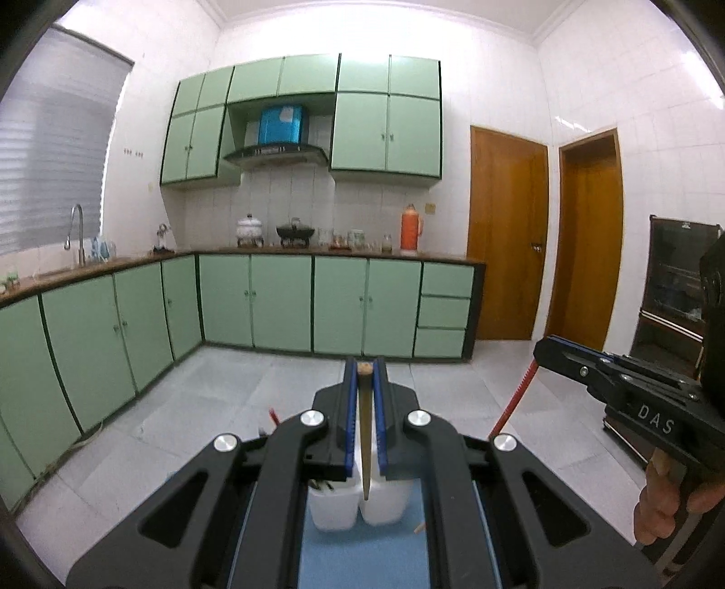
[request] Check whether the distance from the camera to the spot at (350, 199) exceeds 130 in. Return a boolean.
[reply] False
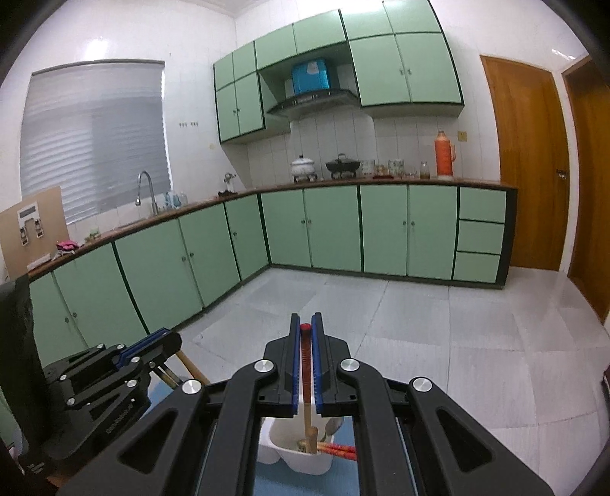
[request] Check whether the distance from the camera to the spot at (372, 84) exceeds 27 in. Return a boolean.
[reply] True
